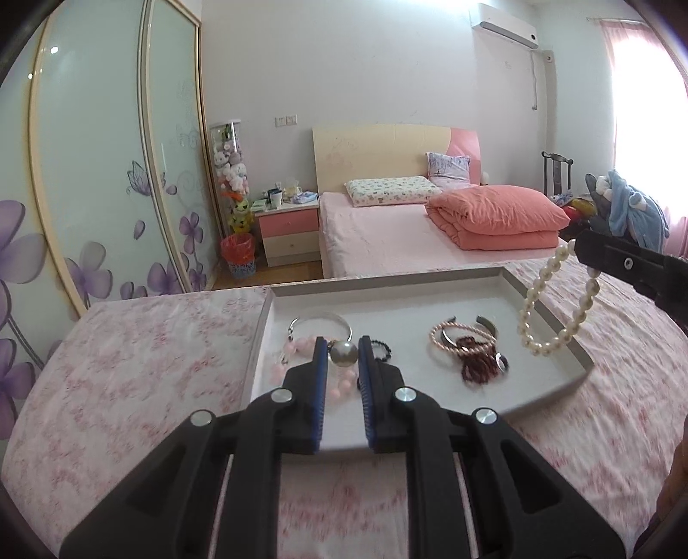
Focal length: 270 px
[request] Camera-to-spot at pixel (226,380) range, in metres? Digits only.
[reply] 0.24
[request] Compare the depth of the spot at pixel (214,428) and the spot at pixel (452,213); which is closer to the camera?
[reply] spot at pixel (214,428)
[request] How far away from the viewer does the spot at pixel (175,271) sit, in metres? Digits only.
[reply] 1.35
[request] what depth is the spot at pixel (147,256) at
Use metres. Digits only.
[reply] 1.07
